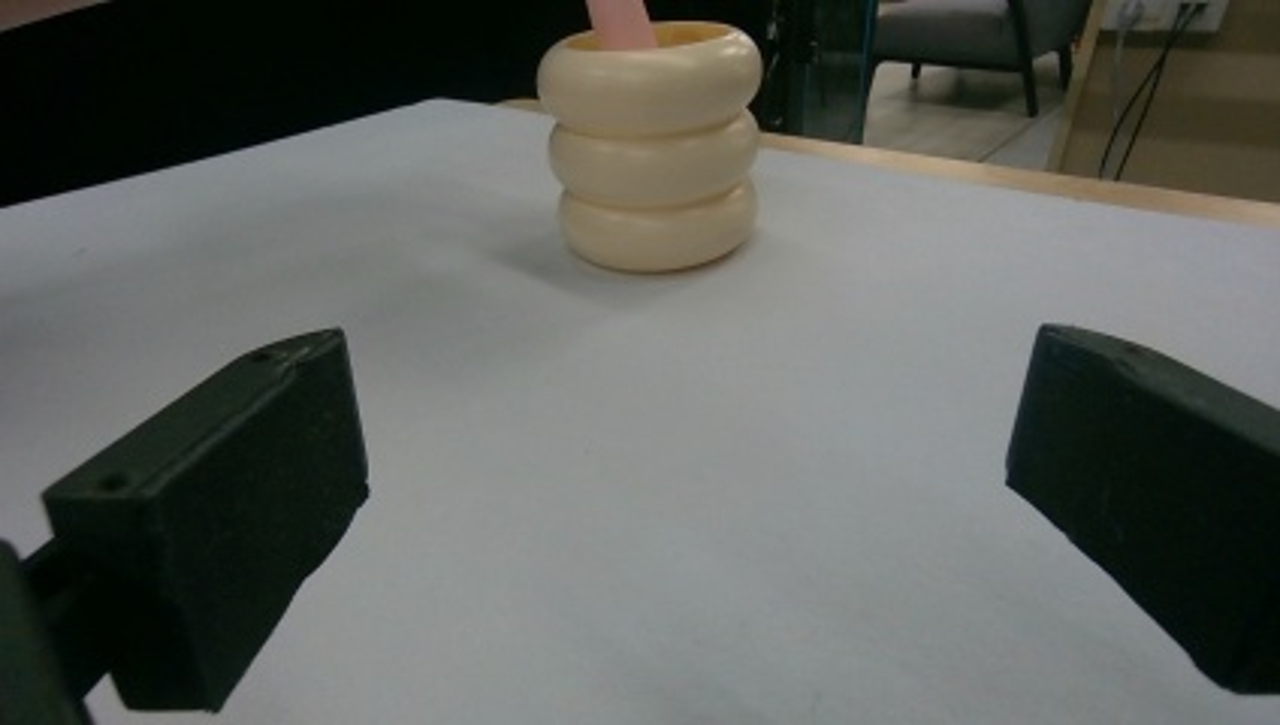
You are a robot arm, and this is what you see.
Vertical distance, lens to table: 14.3 centimetres
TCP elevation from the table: 7.4 centimetres
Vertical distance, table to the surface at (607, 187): 4.5 centimetres
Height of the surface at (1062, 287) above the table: 0.0 centimetres
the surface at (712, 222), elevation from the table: 2.3 centimetres
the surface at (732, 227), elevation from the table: 1.8 centimetres
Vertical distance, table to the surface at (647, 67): 9.3 centimetres
